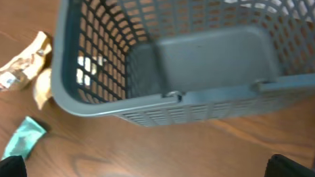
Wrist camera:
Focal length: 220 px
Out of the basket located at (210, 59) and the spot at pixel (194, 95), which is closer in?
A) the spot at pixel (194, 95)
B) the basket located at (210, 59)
A
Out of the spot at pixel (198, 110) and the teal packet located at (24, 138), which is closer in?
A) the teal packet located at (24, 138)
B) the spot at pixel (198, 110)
B
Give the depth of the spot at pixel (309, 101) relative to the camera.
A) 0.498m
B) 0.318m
A
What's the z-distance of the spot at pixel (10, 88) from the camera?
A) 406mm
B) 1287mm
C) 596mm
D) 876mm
C
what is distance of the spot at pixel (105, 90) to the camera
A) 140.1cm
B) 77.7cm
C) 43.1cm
C
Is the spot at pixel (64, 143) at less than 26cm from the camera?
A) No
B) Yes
A
